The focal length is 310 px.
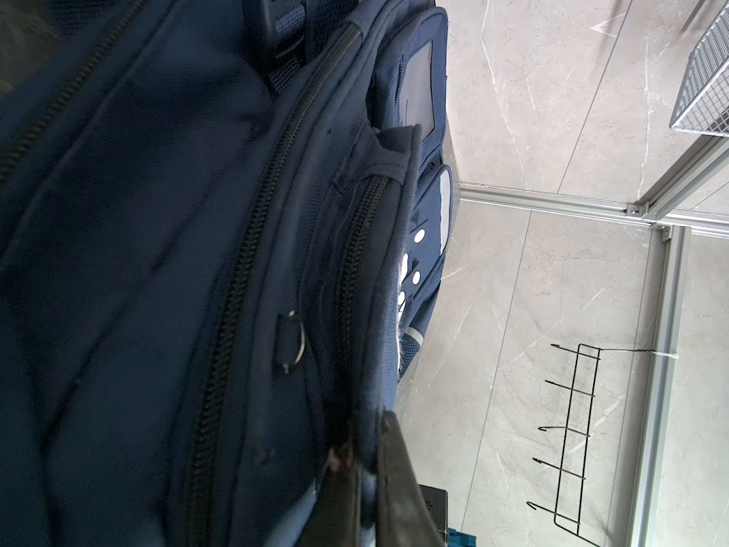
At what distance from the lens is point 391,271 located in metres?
0.089

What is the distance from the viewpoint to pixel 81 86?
0.073 m

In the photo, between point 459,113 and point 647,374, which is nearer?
point 459,113

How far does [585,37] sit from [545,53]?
47 millimetres

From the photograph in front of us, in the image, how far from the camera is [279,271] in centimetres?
8.5

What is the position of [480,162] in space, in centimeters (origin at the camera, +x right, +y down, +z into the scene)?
(27.4, -24.5, 70.7)

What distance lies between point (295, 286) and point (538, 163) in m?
0.714

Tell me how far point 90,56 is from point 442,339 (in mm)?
801

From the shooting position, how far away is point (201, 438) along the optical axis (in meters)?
0.076

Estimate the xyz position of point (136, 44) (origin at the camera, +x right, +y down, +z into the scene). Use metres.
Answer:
(-0.062, -0.058, 0.082)

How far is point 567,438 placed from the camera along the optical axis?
66.1 centimetres

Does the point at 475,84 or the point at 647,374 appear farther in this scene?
the point at 647,374

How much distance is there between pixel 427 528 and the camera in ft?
0.206

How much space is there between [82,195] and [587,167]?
30.20 inches

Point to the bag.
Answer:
[123,284]

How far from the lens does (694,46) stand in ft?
1.054

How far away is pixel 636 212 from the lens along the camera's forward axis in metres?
0.666

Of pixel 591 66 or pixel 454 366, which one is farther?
pixel 454 366
